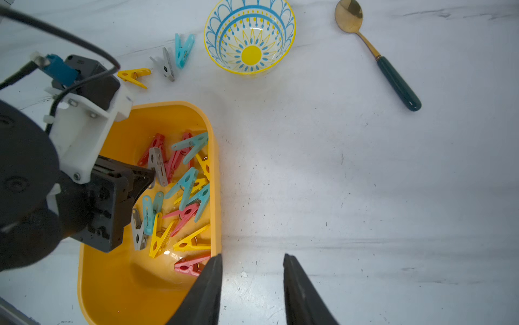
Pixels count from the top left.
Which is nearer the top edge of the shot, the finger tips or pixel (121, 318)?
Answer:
the finger tips
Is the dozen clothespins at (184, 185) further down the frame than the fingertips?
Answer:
no
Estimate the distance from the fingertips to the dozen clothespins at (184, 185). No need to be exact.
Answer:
18 cm
